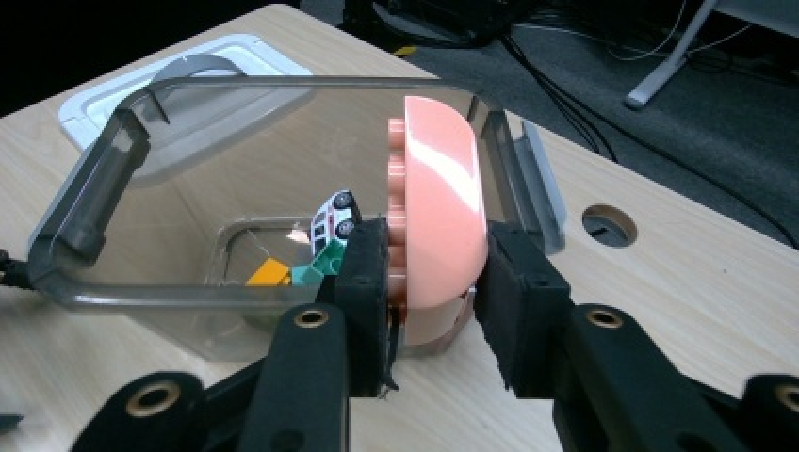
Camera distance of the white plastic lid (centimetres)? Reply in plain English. From the lens, the white plastic lid is about 41.8 cm away.
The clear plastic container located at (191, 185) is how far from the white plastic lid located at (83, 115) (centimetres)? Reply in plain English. The white plastic lid located at (83, 115) and the clear plastic container located at (191, 185) sit about 22.2 cm from each other.
